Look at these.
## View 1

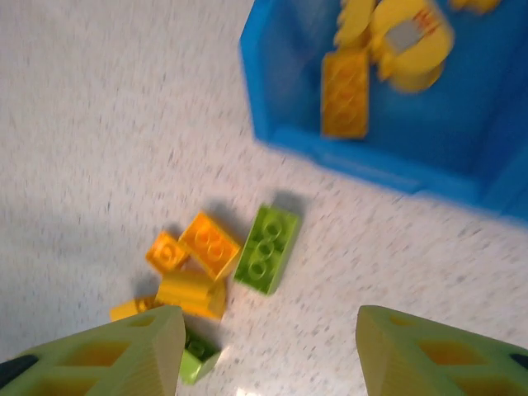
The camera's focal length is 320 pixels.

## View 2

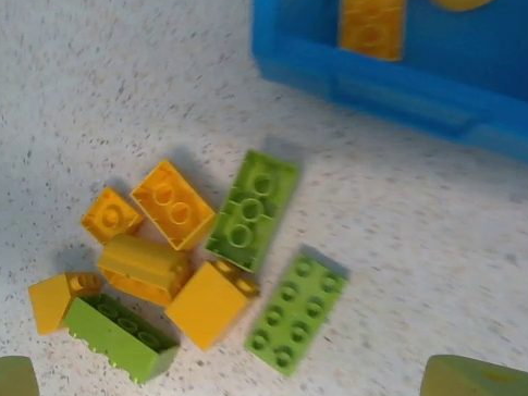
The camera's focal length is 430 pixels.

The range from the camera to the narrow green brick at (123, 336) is 10 in.
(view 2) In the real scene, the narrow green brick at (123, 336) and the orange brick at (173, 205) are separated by 3 in, point to point.
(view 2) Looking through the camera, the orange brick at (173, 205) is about 10 in away.
